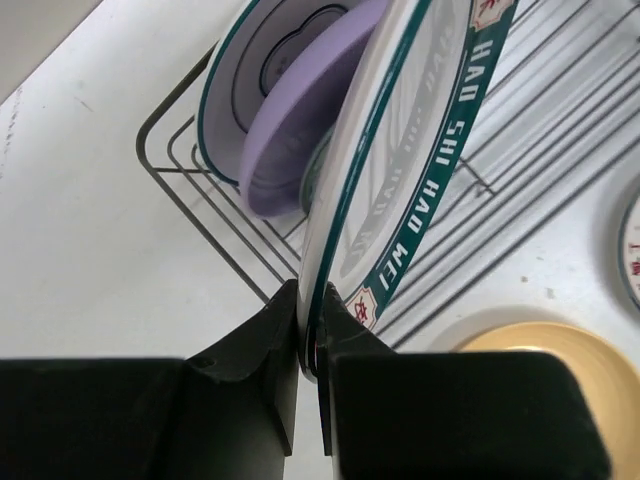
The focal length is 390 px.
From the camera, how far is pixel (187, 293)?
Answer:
41.7 centimetres
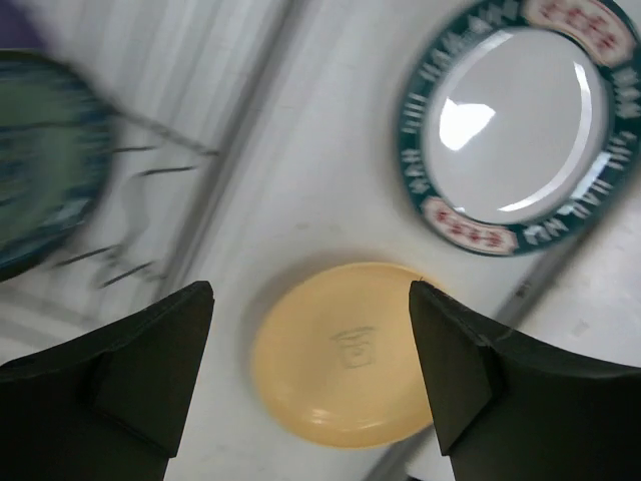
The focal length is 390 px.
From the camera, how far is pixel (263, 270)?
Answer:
34.4 centimetres
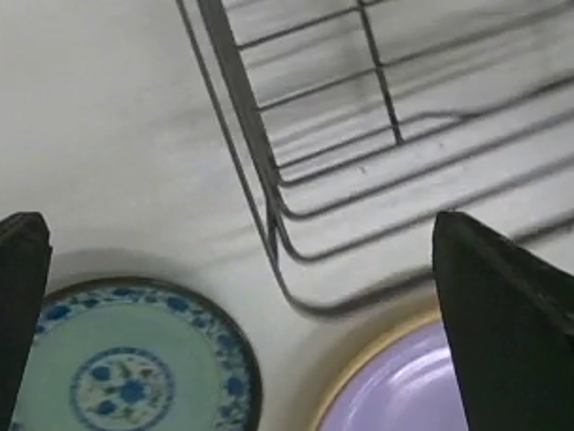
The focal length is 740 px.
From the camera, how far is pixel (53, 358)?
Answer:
38.4 centimetres
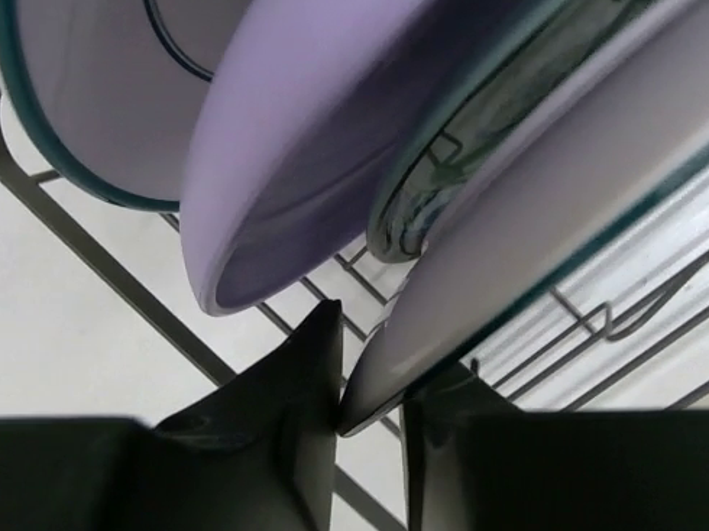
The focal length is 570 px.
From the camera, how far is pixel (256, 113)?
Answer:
8.8 centimetres
